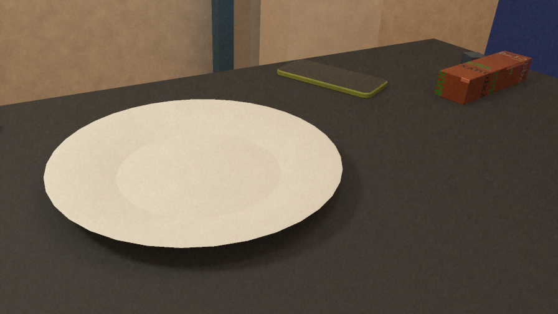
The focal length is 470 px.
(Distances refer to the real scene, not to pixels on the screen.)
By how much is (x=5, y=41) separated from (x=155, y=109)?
2311 millimetres

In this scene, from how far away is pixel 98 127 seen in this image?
1.548 feet

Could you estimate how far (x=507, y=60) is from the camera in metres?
0.69

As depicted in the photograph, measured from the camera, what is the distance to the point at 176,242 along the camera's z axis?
0.32m

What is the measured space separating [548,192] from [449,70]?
0.25 metres

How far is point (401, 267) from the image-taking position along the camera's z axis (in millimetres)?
340

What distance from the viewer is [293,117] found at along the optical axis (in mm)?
512

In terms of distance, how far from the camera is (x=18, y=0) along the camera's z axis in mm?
2315

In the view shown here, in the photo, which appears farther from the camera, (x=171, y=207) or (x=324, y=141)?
(x=324, y=141)

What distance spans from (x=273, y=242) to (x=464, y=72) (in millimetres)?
415

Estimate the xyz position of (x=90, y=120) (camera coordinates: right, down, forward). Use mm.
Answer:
(-213, -41, 527)

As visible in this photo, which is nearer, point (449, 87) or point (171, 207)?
point (171, 207)

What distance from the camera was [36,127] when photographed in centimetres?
50.6

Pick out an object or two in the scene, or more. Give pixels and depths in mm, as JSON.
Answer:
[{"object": "box", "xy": [482, 76], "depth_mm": 624}, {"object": "phone", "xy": [333, 78], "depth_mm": 666}, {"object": "plate", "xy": [193, 173], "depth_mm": 432}]

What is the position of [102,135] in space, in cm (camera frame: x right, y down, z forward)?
(-17.6, -2.1, 46.5)

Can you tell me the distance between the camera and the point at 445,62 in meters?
0.79

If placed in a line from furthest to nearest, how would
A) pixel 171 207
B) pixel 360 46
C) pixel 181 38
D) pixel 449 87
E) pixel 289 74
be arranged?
pixel 181 38
pixel 360 46
pixel 289 74
pixel 449 87
pixel 171 207

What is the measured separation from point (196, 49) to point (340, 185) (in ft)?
8.16
